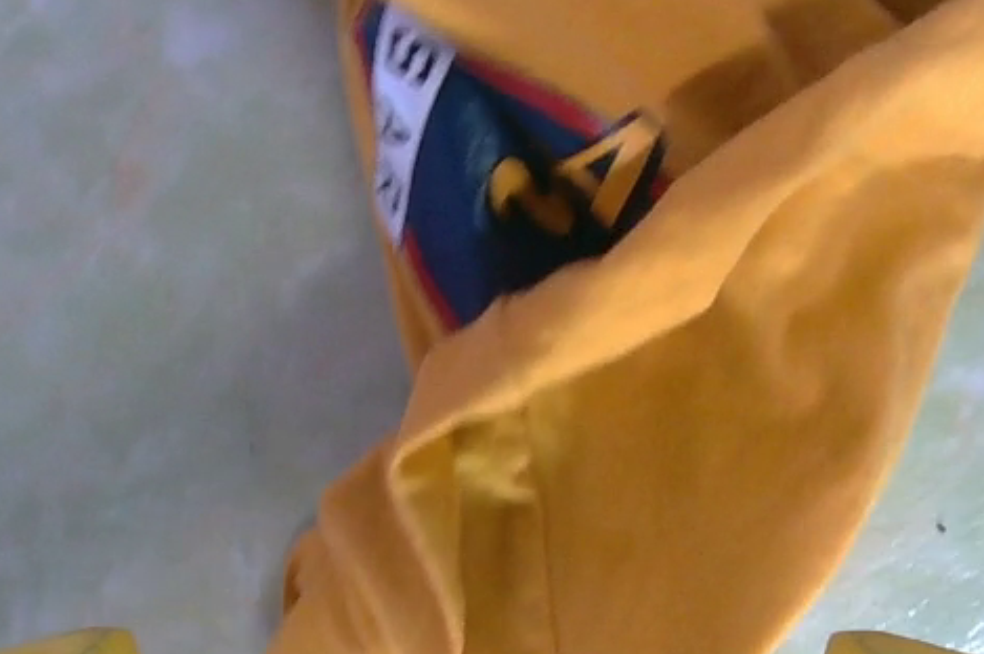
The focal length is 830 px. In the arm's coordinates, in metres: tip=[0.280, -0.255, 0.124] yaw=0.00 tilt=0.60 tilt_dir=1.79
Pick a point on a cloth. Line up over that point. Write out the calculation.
Cloth: pixel (636, 554)
Where the gripper would land: (528, 539)
Offset right in the picture ≈ 0.020 m
Offset up in the picture ≈ -0.002 m
Picture right, in the arm's axes = (cos(yaw), sin(yaw)) = (cos(0.00), sin(0.00)) = (1.000, 0.000)
Picture up, in the arm's axes = (-sin(yaw), cos(yaw)) = (0.000, 1.000)
Move = offset right × picture right + offset up × picture up = 0.020 × (1.000, 0.000) + (-0.002) × (0.000, 1.000) = (0.020, -0.002) m
New position = tip + move = (0.280, -0.255) + (0.020, -0.002) = (0.300, -0.257) m
Length of the move = √(0.020² + (-0.002)²) = 0.02010 m
Already lined up (within 0.02 m)? 0.02010 ≥ 0.02, so no
